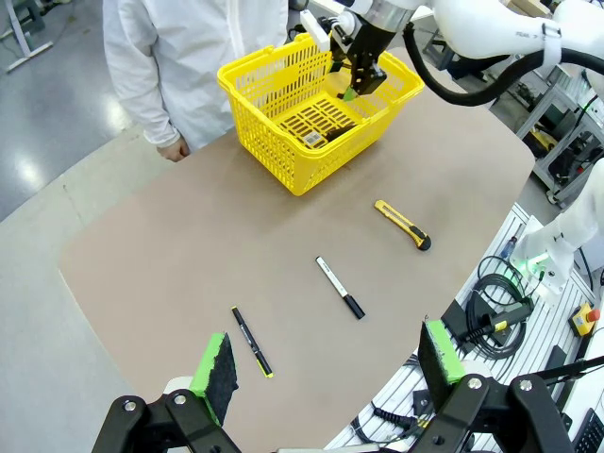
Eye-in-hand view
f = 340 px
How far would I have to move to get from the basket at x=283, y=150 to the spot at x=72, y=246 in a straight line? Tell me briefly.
Close to 45.1 centimetres.
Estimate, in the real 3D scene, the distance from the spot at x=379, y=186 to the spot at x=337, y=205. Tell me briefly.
It comes to 11.6 centimetres.
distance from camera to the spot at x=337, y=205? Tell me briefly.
It's about 69.4 centimetres away.
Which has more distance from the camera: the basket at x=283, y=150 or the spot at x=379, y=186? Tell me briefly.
The spot at x=379, y=186 lies farther out.
